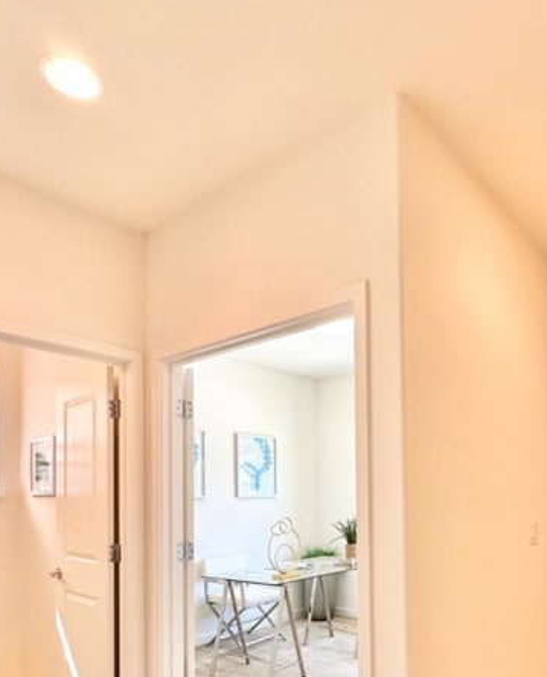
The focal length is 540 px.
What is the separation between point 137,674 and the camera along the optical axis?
255 cm

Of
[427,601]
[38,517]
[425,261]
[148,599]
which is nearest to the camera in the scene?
[427,601]

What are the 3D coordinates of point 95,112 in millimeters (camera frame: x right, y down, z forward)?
(-627, -793, 2251)

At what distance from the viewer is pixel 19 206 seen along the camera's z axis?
271 cm

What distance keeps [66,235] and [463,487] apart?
7.15 ft

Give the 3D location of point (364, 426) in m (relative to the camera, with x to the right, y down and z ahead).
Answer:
(0.32, 0.31, 1.83)

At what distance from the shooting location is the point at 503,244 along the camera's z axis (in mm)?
2628

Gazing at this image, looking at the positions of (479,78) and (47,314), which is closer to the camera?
(479,78)

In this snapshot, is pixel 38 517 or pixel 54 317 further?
pixel 38 517

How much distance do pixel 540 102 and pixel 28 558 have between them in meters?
3.82

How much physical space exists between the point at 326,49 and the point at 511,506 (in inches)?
78.1

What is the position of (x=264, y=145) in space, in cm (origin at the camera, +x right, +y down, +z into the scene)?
(-2, -75, 237)

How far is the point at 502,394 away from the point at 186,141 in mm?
1731

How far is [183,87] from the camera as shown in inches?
82.4

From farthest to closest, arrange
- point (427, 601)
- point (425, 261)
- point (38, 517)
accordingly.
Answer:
point (38, 517), point (425, 261), point (427, 601)

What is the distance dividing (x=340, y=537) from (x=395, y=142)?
184 inches

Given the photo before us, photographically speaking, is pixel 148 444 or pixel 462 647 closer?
pixel 462 647

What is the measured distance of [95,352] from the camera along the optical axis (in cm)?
282

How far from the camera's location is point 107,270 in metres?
2.96

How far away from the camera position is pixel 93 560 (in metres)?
2.81

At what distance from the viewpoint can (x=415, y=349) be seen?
1845 mm

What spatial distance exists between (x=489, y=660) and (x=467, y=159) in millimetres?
2139

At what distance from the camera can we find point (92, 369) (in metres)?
3.07
